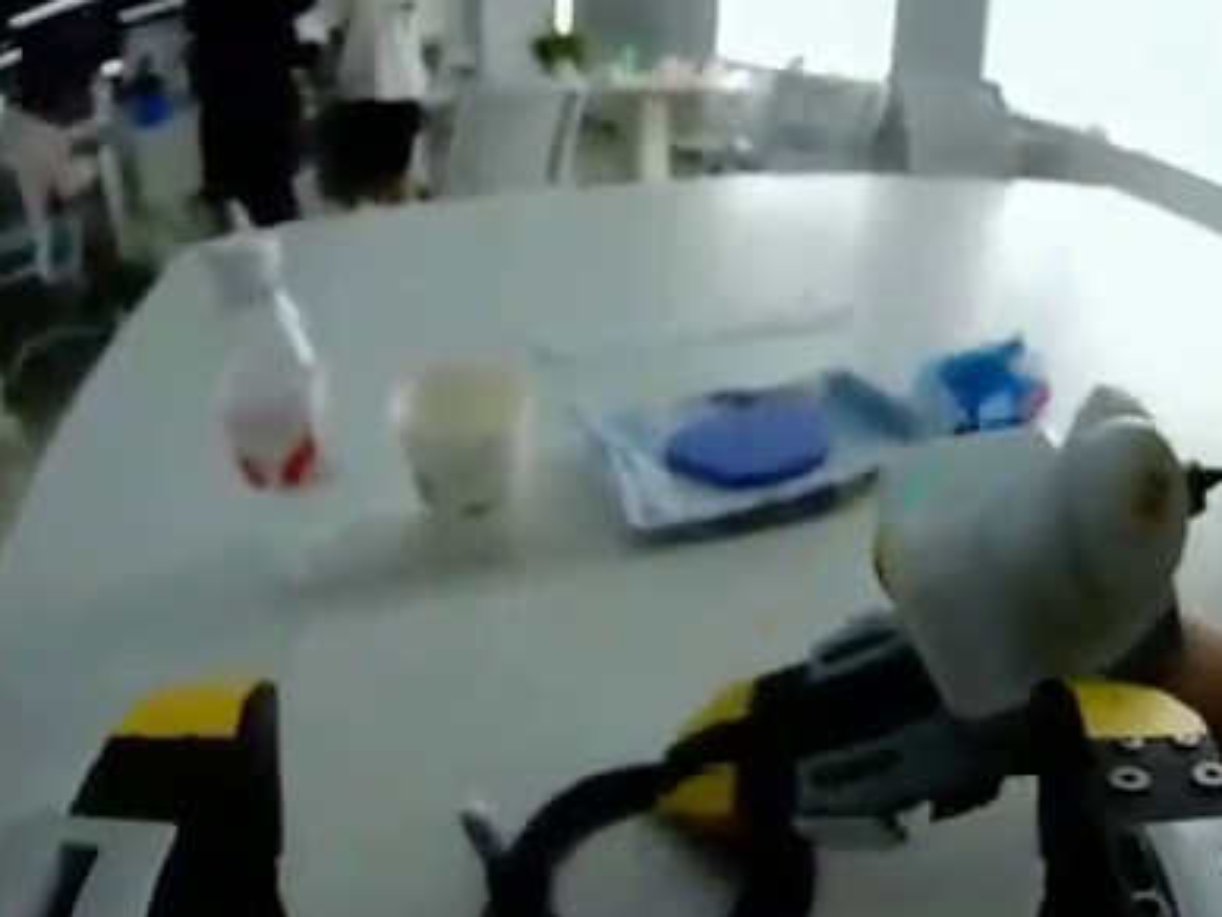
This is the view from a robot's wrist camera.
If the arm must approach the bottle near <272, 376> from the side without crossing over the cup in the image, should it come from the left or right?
Left.
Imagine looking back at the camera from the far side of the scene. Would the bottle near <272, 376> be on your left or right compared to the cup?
Right.
